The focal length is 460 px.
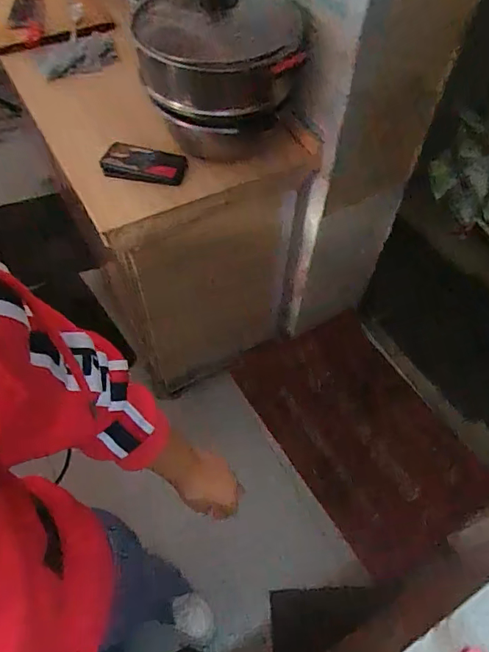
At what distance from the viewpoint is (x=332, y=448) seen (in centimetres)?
135.6

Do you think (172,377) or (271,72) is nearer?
(271,72)

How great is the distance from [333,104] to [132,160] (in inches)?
15.82

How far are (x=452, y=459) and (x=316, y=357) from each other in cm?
48.5

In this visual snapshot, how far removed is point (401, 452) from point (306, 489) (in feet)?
0.969

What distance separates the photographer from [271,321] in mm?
1290

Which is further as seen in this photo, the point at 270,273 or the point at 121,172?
the point at 270,273

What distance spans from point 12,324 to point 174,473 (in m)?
0.369

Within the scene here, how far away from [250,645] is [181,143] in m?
1.146

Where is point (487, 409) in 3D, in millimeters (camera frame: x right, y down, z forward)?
(724, 249, 1341)

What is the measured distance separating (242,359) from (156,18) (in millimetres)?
882

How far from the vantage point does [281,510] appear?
1.309m

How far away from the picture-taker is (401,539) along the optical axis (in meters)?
1.175

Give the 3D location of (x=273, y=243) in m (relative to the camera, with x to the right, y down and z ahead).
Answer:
(0.067, -0.187, 1.071)

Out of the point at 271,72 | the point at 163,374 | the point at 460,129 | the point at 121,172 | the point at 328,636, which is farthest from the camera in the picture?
the point at 460,129

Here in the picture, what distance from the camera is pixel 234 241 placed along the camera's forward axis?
1.053 m

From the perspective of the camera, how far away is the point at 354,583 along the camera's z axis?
113.5 centimetres

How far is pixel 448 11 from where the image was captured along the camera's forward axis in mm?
829

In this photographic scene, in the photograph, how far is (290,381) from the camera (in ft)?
4.682

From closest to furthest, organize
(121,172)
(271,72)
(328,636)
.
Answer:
(271,72) < (121,172) < (328,636)

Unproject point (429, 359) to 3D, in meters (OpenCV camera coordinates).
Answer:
(0.590, 0.108, 1.449)

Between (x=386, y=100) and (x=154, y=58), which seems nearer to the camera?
(x=154, y=58)

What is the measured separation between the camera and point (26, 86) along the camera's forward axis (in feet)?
3.475
